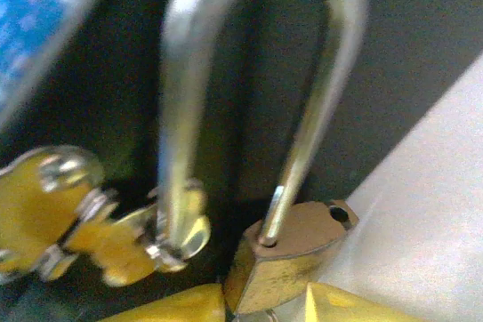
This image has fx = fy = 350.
How far left/right, up/down and in/out from the fingertips is the brass padlock at pixel <267, 277>? I need it in cm.
Right: 0.0 centimetres, up: 1.4 centimetres and back: 0.6 centimetres

